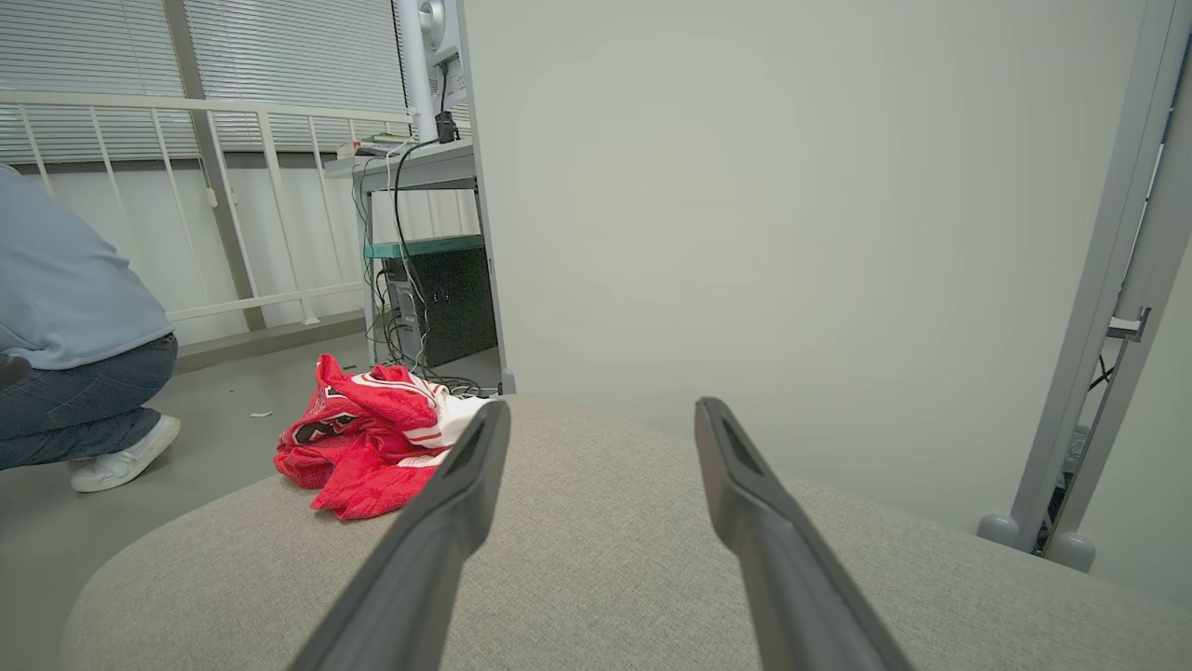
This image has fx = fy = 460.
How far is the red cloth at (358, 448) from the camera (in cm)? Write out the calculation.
Physical size ≈ 15.4 cm
Edge pixels: (329, 508), (400, 367)
Apparent size = sqrt((400 - 329)^2 + (508 - 367)^2) = 158 px
Depth = focal length * physical size / apparent size = 460 * 15.4 / 158 = 44.8 cm
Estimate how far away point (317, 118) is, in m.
2.122
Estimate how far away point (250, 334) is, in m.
2.160
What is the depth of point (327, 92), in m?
2.146
